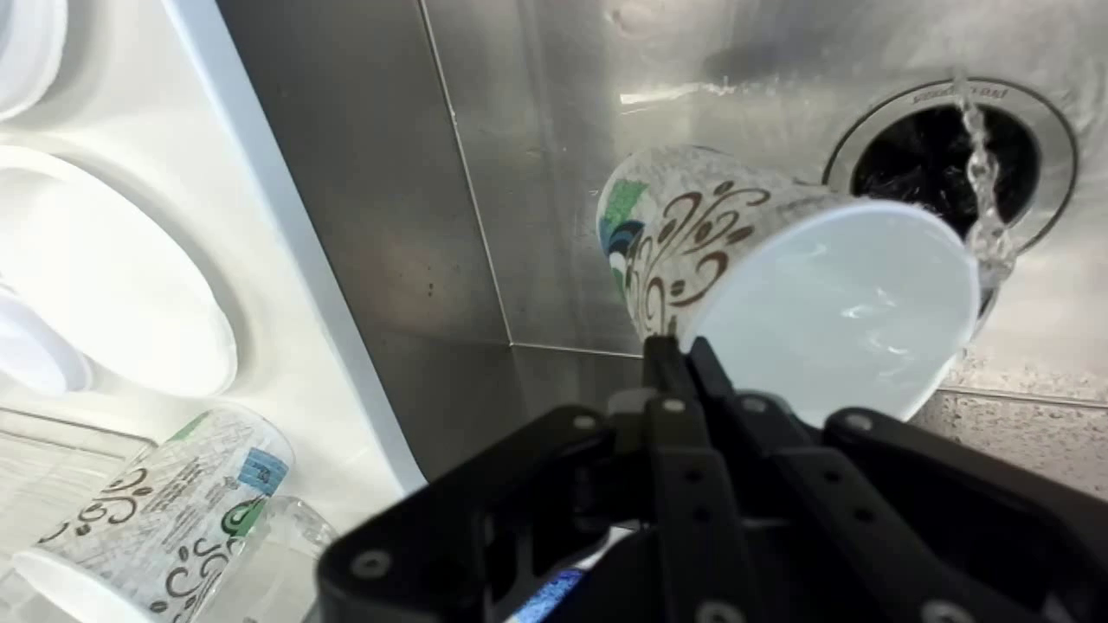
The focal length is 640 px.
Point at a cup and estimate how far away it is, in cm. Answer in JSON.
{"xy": [128, 563], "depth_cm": 29.4}
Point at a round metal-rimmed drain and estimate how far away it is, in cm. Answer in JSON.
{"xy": [902, 150], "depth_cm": 33.5}
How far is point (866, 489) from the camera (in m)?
0.095
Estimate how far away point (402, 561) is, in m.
0.086
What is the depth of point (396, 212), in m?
0.353
